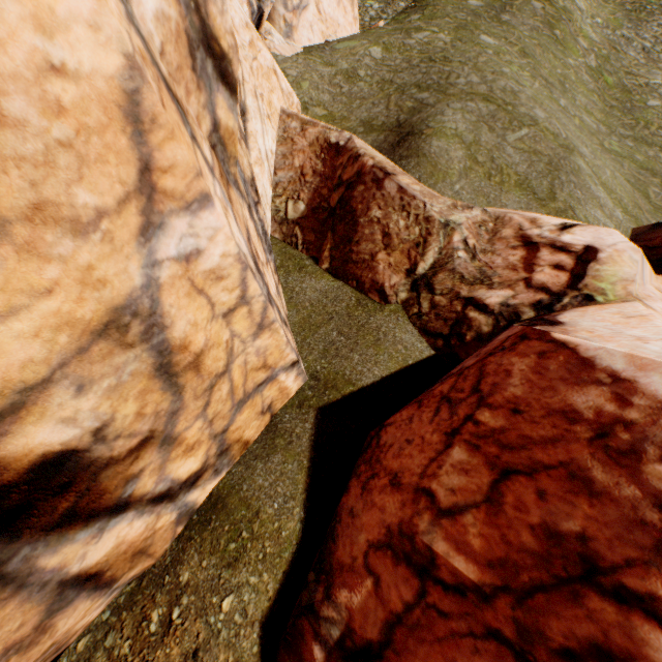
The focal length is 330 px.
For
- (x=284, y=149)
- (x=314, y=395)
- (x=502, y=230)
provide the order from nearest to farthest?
(x=314, y=395)
(x=502, y=230)
(x=284, y=149)

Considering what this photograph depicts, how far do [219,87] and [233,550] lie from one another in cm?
749

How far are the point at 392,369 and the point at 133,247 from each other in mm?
5803

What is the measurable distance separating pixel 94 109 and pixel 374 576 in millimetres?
6011

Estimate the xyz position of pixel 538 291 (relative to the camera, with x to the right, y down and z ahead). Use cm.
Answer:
(469, -90, 749)

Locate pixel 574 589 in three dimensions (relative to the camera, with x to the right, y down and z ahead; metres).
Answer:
(2.31, 2.45, 3.14)

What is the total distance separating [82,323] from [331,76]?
18625mm

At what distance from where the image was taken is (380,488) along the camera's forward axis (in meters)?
5.29

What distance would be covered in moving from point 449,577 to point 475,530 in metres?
0.63

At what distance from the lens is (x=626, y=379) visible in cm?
399

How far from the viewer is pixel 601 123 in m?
18.4

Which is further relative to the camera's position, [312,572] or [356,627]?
[312,572]

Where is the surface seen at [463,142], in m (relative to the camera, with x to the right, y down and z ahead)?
(4.93, -7.00, 12.27)

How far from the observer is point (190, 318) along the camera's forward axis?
14.7ft

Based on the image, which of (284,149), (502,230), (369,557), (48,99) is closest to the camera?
(48,99)

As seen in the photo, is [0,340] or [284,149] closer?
[0,340]

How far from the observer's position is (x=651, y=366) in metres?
3.93

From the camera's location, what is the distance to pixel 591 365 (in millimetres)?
4305

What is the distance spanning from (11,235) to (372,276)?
7.74 meters

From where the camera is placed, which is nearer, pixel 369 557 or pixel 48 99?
pixel 48 99

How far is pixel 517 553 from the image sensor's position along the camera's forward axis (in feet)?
11.7

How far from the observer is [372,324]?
8.66 metres

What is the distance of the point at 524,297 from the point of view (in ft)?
24.7
